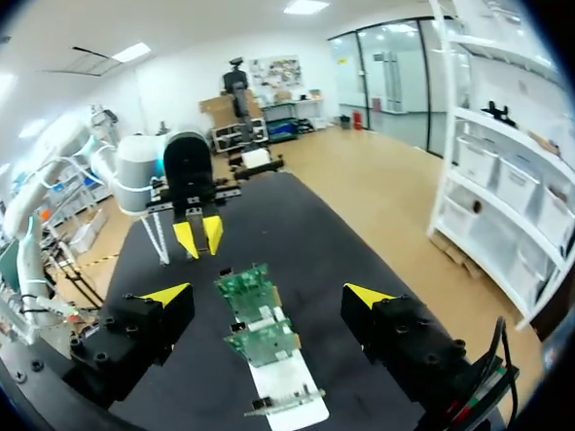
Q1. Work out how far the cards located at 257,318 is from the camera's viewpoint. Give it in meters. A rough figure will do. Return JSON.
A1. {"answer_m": 0.3}

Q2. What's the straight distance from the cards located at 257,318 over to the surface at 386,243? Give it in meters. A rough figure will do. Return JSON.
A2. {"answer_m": 1.4}

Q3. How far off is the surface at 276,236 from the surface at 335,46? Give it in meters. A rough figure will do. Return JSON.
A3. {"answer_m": 5.0}

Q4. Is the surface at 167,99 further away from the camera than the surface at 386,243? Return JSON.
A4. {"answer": true}

